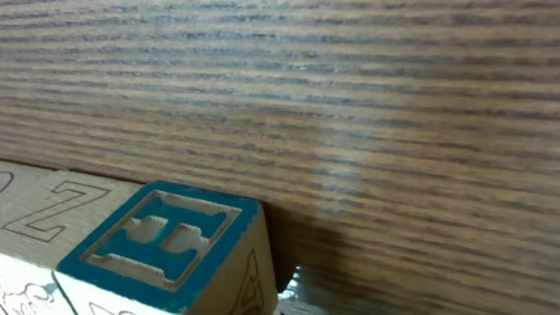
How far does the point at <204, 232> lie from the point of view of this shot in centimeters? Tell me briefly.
Looks like 8.1 centimetres.
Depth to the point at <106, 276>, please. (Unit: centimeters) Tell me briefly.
7.5 centimetres or so.
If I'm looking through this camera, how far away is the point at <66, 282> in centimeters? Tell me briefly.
7.8 centimetres.
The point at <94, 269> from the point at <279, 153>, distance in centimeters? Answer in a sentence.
They're about 4.0 centimetres apart.
